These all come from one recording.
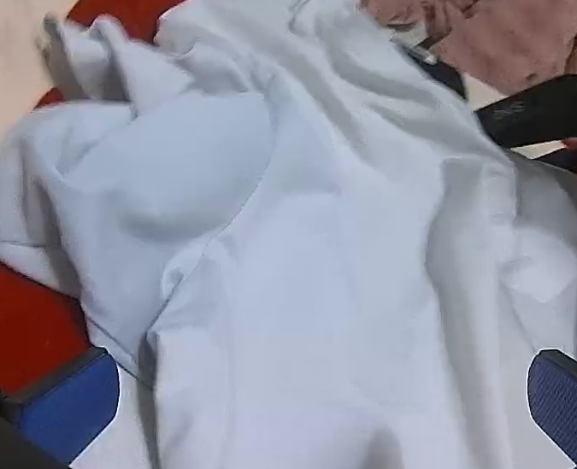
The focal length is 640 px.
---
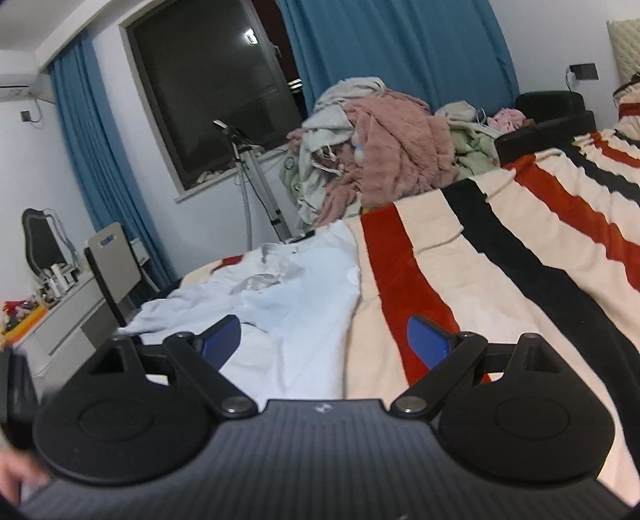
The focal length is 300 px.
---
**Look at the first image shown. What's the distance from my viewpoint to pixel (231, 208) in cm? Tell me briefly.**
The camera's distance to pixel (231, 208) comes out to 23.7 centimetres.

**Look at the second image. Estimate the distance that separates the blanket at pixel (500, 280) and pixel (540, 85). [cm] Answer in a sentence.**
A string stretched from the blanket at pixel (500, 280) to pixel (540, 85) would measure 173.3 centimetres.

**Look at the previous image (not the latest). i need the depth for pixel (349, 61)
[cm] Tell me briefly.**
The camera is separated from pixel (349, 61) by 39.4 centimetres.

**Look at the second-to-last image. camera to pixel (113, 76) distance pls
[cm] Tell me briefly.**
The photo places pixel (113, 76) at a depth of 24.3 centimetres.

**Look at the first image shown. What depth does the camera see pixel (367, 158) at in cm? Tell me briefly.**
Pixel (367, 158) lies at roughly 35.1 centimetres from the camera.

